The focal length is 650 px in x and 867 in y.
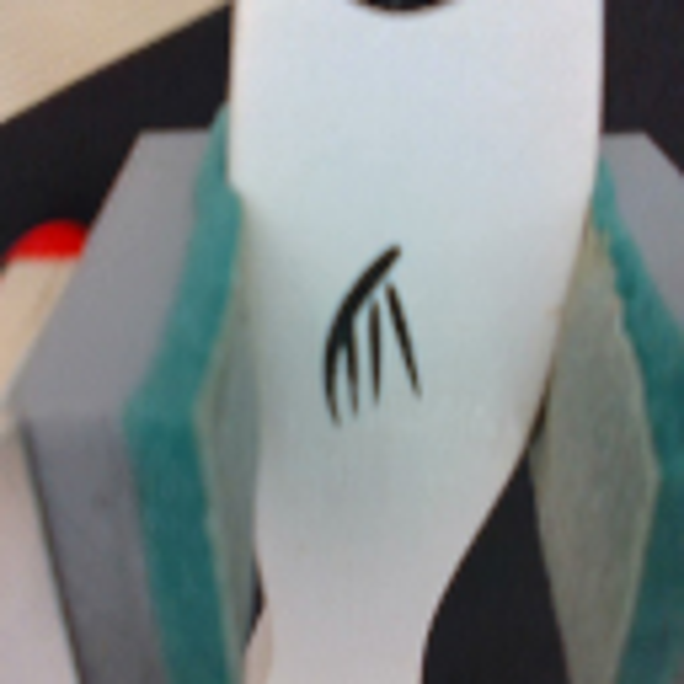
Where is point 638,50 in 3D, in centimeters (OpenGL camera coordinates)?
(8.6, 6.4, -18.9)

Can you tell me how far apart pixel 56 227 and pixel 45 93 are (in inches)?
1.40

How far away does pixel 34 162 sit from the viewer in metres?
0.199

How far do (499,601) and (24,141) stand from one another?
0.676ft

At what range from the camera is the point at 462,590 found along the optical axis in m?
0.255

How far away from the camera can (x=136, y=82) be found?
19.4 cm

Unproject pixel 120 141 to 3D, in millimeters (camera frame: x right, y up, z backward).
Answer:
(-67, 47, -199)

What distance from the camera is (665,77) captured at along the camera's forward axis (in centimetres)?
19.1

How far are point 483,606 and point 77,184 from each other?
0.611ft

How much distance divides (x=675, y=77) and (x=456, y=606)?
0.523 ft

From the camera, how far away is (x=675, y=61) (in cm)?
19.0

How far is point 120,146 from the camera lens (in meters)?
0.199

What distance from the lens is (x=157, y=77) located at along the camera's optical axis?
0.634 feet

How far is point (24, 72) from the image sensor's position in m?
0.193

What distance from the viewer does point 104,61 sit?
0.193 meters

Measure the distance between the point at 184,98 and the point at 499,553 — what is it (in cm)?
16.5

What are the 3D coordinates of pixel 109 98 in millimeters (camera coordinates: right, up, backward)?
(-69, 56, -195)
